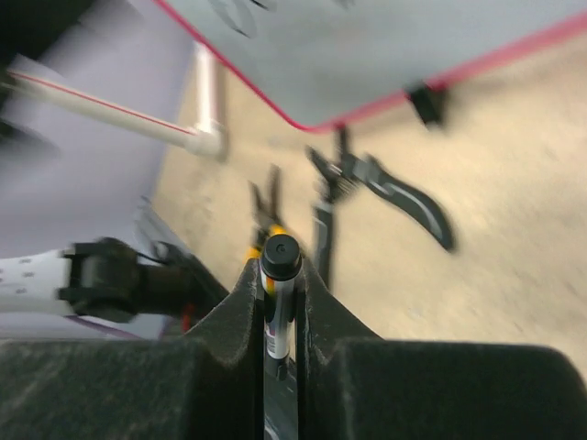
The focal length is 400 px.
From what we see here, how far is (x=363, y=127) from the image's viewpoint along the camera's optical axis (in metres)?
0.338

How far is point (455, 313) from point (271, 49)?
221 millimetres

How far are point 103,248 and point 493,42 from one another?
1.357 ft

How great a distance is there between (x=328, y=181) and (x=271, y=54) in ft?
0.369

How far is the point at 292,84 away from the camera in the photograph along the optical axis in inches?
12.32

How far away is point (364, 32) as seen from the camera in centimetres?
25.0

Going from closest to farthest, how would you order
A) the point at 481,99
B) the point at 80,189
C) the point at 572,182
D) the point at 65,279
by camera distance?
the point at 572,182 → the point at 481,99 → the point at 65,279 → the point at 80,189

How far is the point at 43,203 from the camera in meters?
0.658

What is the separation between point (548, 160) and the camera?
0.223 meters

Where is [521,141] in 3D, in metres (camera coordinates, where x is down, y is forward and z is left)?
(-0.046, 0.236, -0.134)

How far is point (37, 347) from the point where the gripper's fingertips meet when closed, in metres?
0.116

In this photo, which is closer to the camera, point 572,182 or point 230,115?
point 572,182

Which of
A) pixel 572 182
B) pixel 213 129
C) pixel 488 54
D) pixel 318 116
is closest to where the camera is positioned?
pixel 572 182

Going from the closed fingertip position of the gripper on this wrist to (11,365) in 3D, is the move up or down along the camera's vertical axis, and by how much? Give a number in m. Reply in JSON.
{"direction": "up", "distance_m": 0.016}

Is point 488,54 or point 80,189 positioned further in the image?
point 80,189

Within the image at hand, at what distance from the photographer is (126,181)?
28.33 inches

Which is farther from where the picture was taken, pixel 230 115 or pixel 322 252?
pixel 230 115

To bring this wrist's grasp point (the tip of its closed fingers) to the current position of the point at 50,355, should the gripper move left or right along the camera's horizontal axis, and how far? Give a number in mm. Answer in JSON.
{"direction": "left", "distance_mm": 16}

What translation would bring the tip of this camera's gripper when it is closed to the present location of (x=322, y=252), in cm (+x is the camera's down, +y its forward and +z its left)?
(-0.1, 18.9, -2.9)

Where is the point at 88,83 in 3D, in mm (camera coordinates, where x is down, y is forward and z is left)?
(-220, 635, 331)

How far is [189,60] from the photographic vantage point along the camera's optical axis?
0.707 meters

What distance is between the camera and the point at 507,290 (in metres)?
0.227

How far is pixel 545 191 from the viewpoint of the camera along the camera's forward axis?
0.726ft

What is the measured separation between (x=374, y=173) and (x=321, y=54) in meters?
0.095

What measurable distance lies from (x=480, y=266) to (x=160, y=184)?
593 mm

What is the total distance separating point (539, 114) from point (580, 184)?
1.91 inches

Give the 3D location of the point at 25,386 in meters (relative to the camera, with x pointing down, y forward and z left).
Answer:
(0.013, 0.031, 0.022)
